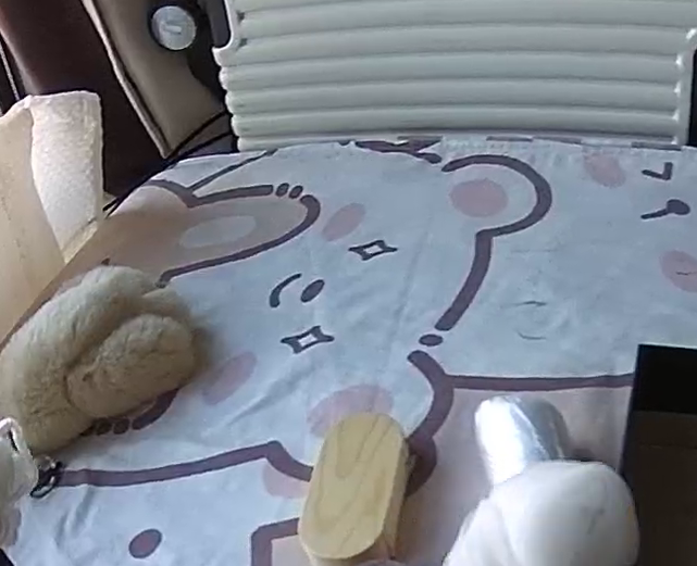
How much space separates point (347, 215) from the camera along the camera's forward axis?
64.7 cm

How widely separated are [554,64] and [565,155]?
0.078 metres

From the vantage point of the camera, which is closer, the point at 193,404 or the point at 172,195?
the point at 193,404

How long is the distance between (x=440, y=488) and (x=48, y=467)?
0.869ft

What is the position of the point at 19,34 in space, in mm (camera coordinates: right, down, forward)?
(-325, -244, 709)

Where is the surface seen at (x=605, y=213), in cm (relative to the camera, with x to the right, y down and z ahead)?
(18.7, -5.4, 57.8)

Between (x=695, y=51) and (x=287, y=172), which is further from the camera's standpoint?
(x=287, y=172)

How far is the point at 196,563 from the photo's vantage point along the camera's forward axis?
0.410m

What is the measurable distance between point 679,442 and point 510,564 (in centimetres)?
29.8

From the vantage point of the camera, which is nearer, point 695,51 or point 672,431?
point 672,431

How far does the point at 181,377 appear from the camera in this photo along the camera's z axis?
1.732 ft

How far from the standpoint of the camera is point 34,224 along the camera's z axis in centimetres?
68.2

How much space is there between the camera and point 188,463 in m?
0.471

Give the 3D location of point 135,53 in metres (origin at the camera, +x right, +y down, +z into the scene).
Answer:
(-0.212, -0.222, 0.741)

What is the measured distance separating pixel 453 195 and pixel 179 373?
0.256 meters

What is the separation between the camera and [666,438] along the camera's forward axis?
387 millimetres

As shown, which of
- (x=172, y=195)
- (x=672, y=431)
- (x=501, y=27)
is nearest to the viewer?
(x=672, y=431)

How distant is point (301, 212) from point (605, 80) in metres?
0.268

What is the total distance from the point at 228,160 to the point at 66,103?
178mm

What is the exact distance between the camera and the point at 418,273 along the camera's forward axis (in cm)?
56.7

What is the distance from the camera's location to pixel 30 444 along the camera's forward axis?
492 mm

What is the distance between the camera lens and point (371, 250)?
0.601m

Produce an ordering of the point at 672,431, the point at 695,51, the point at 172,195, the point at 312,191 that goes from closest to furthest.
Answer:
the point at 672,431, the point at 695,51, the point at 312,191, the point at 172,195
